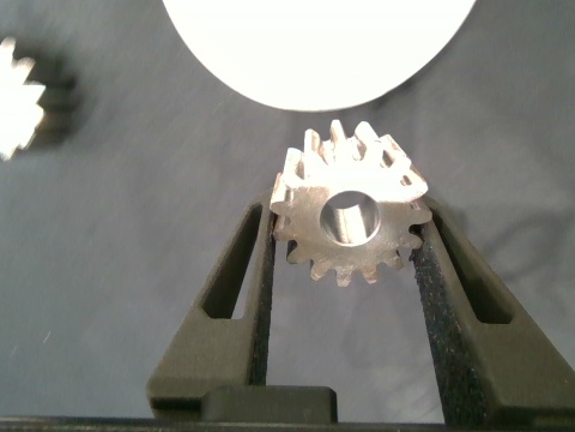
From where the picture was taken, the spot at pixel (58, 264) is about 8.6 inches away.
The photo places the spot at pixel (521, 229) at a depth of 7.5 inches.
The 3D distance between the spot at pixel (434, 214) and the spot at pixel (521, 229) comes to 4.7 inches.
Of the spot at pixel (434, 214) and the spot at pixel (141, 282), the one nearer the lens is the spot at pixel (434, 214).
